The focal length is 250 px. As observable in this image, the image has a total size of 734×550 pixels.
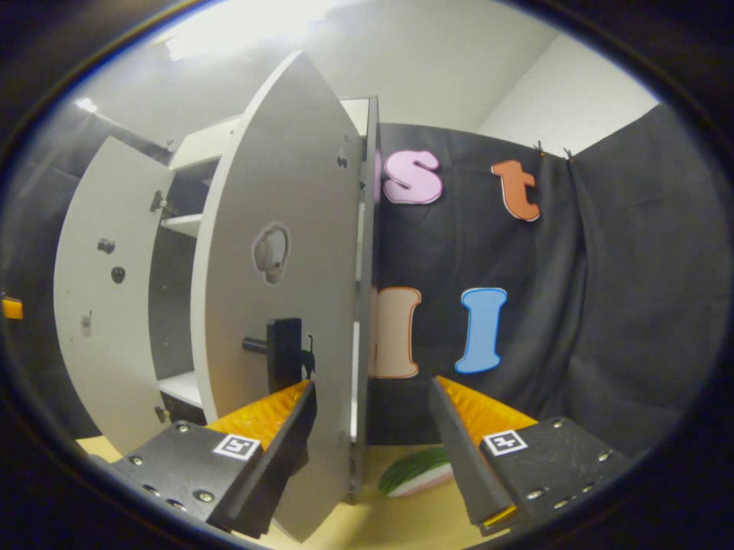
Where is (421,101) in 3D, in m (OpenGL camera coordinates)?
(0.460, 1.686, -1.564)

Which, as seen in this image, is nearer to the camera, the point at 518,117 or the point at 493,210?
the point at 493,210

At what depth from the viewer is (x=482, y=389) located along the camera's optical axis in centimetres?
71.2

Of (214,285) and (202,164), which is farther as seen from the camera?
(202,164)

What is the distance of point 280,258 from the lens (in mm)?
149

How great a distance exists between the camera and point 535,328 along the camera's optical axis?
0.702 meters

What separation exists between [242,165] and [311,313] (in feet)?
0.460

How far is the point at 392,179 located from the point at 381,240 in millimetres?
247

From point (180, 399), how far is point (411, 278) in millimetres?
769

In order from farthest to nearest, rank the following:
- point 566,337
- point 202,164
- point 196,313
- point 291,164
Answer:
point 566,337, point 202,164, point 291,164, point 196,313

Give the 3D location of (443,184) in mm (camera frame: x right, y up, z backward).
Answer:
(260, 354, -762)

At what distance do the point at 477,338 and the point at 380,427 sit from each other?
498 millimetres

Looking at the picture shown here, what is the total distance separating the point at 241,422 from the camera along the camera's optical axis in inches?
2.98

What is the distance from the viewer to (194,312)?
0.082 m

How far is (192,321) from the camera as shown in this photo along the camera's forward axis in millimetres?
82

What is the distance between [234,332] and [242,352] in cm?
1.4

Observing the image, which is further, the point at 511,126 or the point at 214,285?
the point at 511,126

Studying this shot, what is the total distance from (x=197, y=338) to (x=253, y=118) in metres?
0.130

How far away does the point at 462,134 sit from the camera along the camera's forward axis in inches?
30.59

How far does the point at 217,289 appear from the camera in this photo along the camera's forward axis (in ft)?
0.300

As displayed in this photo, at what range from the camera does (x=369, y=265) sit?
0.363m

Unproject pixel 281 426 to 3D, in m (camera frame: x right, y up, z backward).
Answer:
(-0.035, -0.070, -0.078)

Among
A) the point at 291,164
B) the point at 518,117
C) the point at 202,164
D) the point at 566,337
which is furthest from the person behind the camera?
the point at 518,117
